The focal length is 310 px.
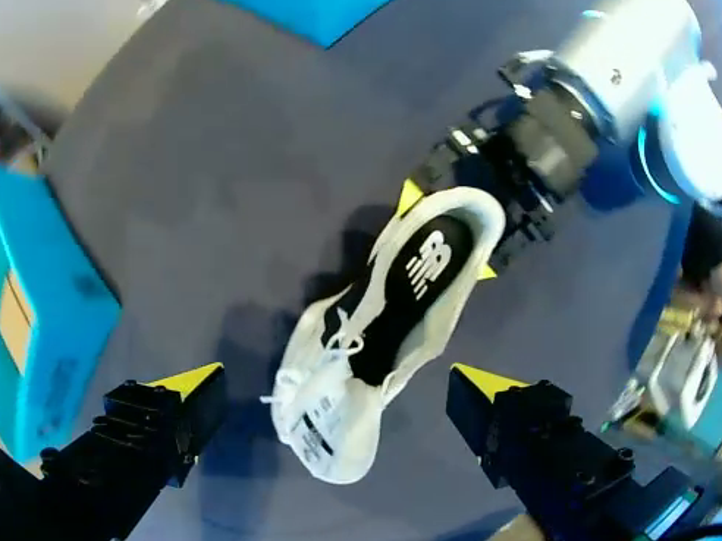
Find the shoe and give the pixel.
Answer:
[388,318]

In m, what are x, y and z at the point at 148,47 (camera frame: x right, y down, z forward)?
(-0.317, -0.335, 0.294)

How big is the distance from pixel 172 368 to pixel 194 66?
1.279 ft

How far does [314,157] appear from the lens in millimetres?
310

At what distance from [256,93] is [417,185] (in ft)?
0.721

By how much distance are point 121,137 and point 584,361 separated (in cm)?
69.7

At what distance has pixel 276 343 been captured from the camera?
0.314 metres

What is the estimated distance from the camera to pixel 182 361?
0.311 meters

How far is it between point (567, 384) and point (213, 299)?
1.480 ft

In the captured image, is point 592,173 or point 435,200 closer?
point 435,200

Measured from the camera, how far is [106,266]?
0.303 meters

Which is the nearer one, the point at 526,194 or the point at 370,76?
the point at 526,194

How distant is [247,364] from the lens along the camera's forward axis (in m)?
0.313

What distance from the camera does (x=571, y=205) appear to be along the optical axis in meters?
0.321

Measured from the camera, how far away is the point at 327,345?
0.245 meters

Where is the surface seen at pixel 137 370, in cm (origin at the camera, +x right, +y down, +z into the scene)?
(-28.2, 13.4, 30.8)

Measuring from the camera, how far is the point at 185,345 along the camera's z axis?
310 millimetres

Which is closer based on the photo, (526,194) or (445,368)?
(526,194)
